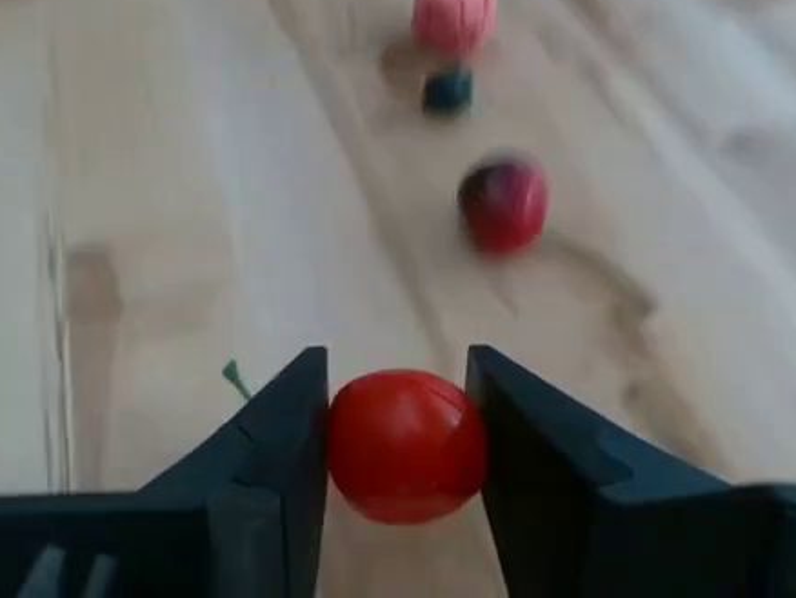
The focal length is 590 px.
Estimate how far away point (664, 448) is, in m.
0.124
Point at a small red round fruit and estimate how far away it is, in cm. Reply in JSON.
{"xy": [406, 448], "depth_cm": 8.5}
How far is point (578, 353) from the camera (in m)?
0.136
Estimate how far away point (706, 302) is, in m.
0.141
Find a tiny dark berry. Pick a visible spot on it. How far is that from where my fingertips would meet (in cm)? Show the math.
Where the fingertips would meet: at (405, 376), depth ≈ 10.9 cm
Tiny dark berry: at (446, 89), depth ≈ 17.4 cm
Ahead = object depth − fingertip depth = 17.4 − 10.9 = 6.5 cm
Right of the fingertips ≈ 1.8 cm
Down from the fingertips ≈ -7.3 cm
Straight-line distance = √(ahead² + right² + down²) = √(6.5² + 1.8² + (-7.3)²) = 9.9 cm
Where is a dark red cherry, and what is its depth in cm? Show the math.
Location: (502, 202)
Edges: (503, 159), (503, 257)
Span in the image = 257 − 159 = 98 px
Physical span ≈ 2.4 cm
Depth = focal length × physical span / span in the image = 590 × 2.4 / 98 = 14.4 cm
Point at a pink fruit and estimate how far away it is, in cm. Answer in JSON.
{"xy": [457, 4], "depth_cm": 17.9}
